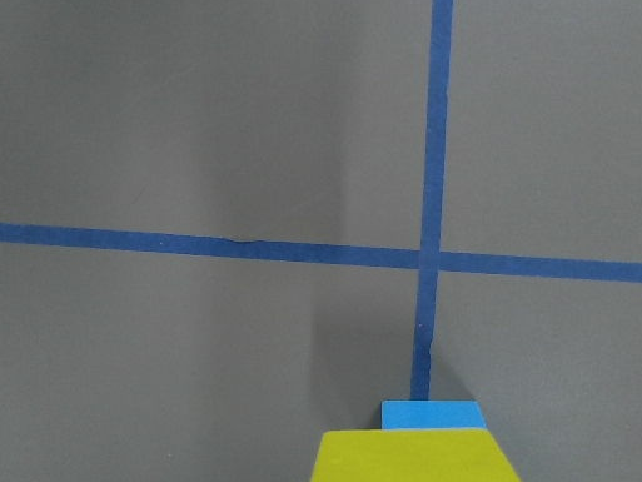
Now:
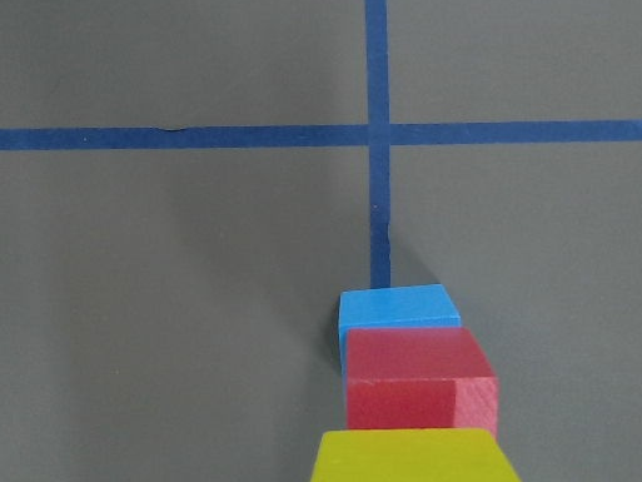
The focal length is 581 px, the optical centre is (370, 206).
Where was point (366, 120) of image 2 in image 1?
[418, 246]
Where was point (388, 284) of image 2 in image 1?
[426, 397]
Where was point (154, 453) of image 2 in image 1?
out of view
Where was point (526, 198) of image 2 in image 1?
[561, 328]
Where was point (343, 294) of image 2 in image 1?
[384, 403]
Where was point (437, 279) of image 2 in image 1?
[473, 396]
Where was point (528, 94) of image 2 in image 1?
[571, 234]
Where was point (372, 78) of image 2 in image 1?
[427, 209]
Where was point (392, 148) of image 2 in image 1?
[440, 273]
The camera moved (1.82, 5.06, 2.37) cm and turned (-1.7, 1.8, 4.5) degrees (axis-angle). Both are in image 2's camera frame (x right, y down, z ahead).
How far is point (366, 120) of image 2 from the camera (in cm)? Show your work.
Same point in image 1: (418, 246)
Lens distortion: small
With the camera's turn undone = (418, 246) rotated by (1.7, -1.8, -4.5) degrees = (402, 226)
Parallax in y = 226 - 120 = 106 px
Pixels from centre = 226 - 206 = 20 px
Depth = (focal length * move down - pixels from centre * move ahead) / parallax = (581 * 5.06 - 20 * 2.37) / 106 = (2939.86 - 47.4) / 106 = 2892.46 / 106 = 27.3 cm
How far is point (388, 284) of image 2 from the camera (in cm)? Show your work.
Same point in image 1: (426, 397)
Lens distortion: small
With the camera's turn undone = (426, 397) rotated by (1.7, -1.8, -4.5) degrees = (421, 373)
Parallax in y = 373 - 284 = 89 px
Pixels from centre = 373 - 206 = 167 px
Depth = (focal length * move down - pixels from centre * move ahead) / parallax = (581 * 5.06 - 167 * 2.37) / 89 = (2939.86 - 395.79) / 89 = 2544.07 / 89 = 28.6 cm
